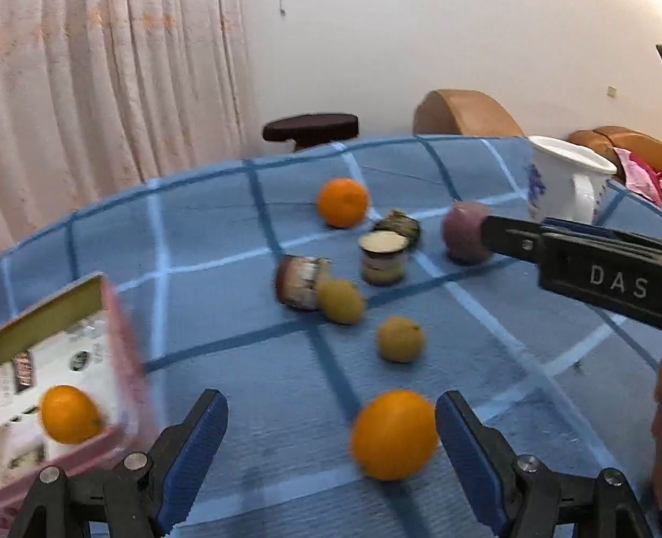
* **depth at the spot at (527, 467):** 6 cm
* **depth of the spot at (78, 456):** 9 cm
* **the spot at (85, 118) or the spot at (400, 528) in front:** the spot at (400, 528)
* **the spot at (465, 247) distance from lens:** 24 cm
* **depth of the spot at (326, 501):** 11 cm
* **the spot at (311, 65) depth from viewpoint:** 214 cm
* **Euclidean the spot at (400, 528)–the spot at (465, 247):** 20 cm
